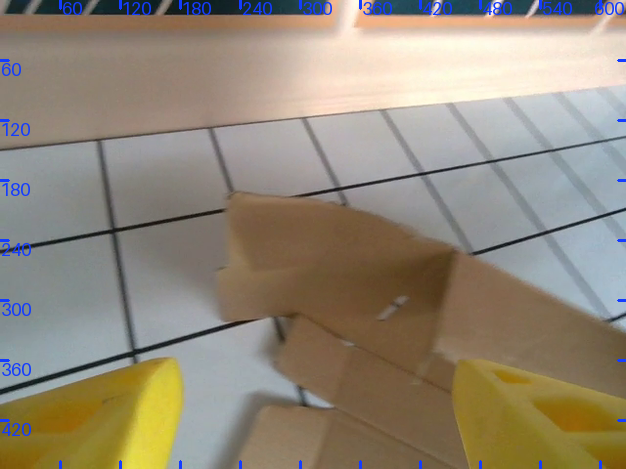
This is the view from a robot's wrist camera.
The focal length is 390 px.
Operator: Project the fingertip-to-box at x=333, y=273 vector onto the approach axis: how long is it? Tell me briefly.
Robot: Estimated 12.1 cm.
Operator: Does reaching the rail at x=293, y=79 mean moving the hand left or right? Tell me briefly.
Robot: The answer is left.
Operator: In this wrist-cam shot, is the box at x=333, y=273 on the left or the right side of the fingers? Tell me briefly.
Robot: Pretty sure it's right.
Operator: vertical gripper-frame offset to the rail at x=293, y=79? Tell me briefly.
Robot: It's 4.4 cm up.
